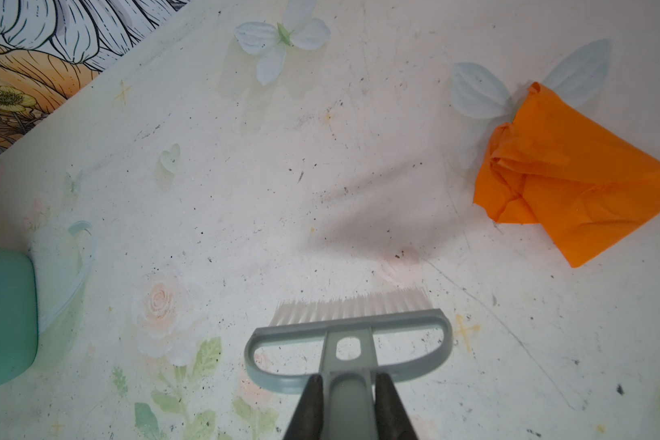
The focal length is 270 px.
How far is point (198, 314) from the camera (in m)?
0.29
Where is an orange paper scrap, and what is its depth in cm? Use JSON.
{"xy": [563, 175], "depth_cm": 17.4}
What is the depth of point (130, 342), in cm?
32.9
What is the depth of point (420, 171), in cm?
22.5
